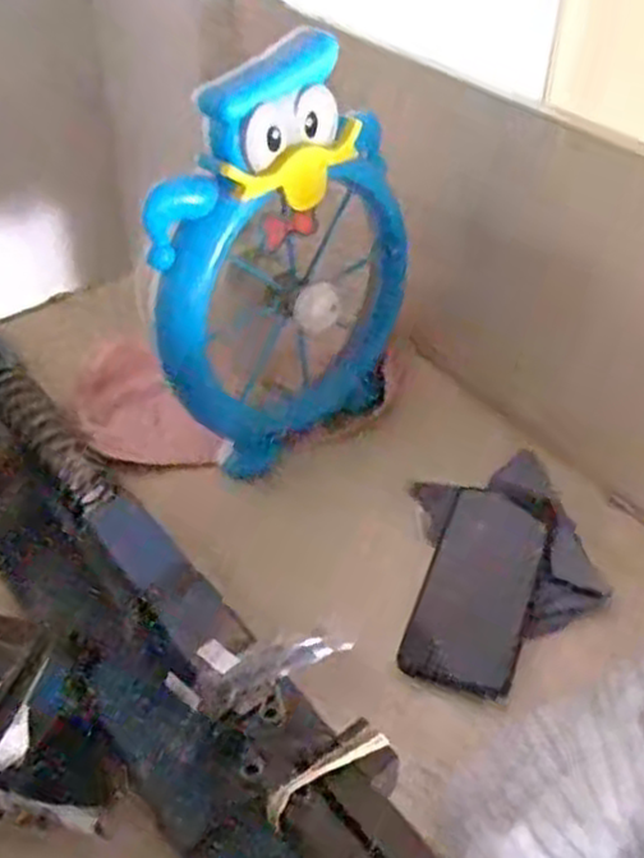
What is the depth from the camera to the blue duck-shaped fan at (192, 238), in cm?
63.1
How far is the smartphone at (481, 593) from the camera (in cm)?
59.9
